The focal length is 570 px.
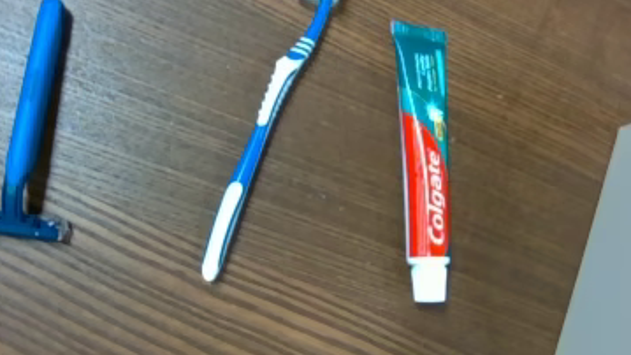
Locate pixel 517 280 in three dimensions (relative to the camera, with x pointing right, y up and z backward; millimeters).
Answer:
(110, -56, -302)

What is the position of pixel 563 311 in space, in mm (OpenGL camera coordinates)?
(137, -74, -304)

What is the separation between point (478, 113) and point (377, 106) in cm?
5.7

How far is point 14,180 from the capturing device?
259mm

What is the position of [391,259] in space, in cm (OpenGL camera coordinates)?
(4.0, -4.3, -29.4)

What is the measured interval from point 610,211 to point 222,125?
21.1 centimetres

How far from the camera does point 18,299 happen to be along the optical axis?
26.7 centimetres

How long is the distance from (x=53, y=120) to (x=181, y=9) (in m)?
0.083

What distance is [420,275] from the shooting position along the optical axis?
0.279 meters

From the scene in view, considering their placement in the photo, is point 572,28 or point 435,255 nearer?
point 435,255

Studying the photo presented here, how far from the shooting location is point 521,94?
1.038 feet

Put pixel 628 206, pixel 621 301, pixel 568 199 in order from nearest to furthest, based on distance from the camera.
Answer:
pixel 621 301, pixel 628 206, pixel 568 199

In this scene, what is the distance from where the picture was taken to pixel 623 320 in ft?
0.856

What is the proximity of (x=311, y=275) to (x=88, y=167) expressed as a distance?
0.394 ft

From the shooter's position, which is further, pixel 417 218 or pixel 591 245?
pixel 591 245

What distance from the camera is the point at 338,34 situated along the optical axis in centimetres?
30.6

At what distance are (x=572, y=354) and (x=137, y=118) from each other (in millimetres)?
252

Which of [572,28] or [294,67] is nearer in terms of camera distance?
[294,67]

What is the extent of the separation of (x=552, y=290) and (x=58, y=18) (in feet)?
0.940

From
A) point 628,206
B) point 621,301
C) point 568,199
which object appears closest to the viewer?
point 621,301

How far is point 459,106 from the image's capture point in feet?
1.018

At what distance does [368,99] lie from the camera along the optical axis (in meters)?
0.303

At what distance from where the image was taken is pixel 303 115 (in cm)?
29.7
